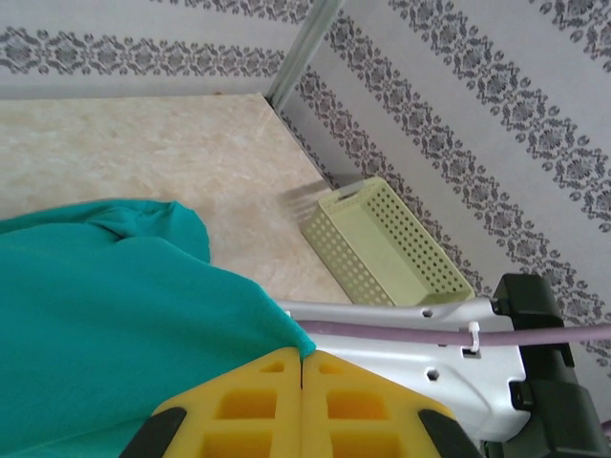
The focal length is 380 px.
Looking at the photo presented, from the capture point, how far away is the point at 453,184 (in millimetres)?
682

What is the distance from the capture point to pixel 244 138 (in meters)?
0.752

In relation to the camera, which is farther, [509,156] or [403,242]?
[403,242]

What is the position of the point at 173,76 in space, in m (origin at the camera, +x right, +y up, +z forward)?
(-0.235, 0.291, 0.698)

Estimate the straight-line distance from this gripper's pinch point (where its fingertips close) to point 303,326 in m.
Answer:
0.115

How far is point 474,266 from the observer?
2.281ft

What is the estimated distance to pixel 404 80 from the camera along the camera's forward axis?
69.7 cm

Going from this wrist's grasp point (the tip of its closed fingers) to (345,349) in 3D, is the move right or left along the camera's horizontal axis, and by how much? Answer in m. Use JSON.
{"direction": "right", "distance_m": 0.023}

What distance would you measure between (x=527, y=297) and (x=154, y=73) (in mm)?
685

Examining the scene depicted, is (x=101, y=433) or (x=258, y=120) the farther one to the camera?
(x=258, y=120)

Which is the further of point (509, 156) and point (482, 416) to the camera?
point (509, 156)

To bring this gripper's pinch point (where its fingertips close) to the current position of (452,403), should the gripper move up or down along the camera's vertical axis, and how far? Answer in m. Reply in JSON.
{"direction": "down", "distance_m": 0.048}

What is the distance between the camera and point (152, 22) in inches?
23.17

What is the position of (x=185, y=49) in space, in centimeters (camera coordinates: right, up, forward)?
(-20.2, 32.7, 66.5)

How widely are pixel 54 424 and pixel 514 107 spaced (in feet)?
2.206

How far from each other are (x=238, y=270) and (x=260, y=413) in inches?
19.97

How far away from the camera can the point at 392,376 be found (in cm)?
18.5

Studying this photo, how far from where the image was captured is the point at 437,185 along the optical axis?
2.312 ft

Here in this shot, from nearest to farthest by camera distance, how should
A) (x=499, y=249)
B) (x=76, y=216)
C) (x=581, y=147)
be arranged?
1. (x=76, y=216)
2. (x=581, y=147)
3. (x=499, y=249)

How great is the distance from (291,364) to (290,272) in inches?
21.27

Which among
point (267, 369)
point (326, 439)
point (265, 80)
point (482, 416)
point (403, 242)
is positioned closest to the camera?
point (326, 439)

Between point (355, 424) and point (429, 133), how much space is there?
70.4 cm

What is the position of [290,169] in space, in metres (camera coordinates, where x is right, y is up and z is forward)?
(-0.017, 0.128, 0.767)

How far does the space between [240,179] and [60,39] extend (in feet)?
1.087

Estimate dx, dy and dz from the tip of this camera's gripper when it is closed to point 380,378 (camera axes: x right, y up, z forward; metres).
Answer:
(0.016, 0.005, -0.018)

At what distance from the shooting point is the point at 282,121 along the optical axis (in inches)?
33.50

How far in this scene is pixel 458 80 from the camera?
0.629 metres
